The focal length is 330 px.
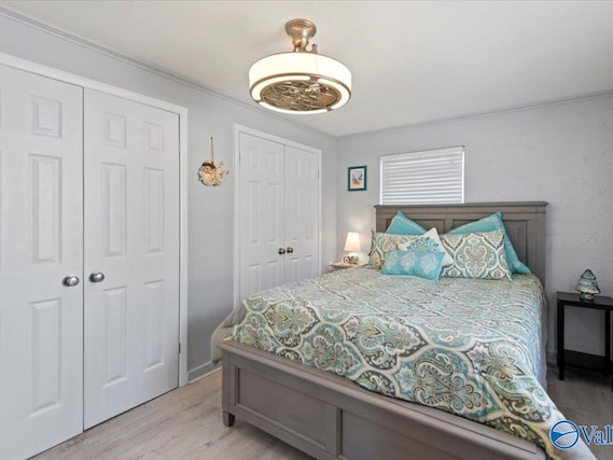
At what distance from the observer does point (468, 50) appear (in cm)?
207

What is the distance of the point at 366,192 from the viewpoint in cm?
419

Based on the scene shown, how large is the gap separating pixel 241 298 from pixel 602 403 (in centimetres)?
290

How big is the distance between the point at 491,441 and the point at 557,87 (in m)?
2.82

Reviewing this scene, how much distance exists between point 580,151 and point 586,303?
52.9 inches

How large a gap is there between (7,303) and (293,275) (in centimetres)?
241

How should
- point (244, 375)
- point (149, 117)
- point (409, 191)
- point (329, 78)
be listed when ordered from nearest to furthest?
point (329, 78) → point (244, 375) → point (149, 117) → point (409, 191)

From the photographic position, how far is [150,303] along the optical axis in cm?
240

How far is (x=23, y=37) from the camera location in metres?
1.84

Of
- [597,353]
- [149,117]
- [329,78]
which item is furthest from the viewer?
[597,353]

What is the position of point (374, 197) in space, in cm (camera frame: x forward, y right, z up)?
(413, 86, 41)

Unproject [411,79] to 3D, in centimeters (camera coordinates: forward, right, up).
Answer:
(252, 81, 117)

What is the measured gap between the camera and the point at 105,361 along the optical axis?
2.16 meters

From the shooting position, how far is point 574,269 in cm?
290

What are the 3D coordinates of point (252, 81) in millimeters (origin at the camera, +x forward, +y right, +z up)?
(1740, -281, 781)

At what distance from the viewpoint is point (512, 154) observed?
3.19m

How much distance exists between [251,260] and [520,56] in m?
2.64

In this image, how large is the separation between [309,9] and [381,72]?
91 centimetres

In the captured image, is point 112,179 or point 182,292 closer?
point 112,179

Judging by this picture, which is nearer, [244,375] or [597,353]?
[244,375]

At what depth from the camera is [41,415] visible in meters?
1.90

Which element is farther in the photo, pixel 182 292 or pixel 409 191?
pixel 409 191

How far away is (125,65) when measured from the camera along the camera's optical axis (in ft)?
7.43
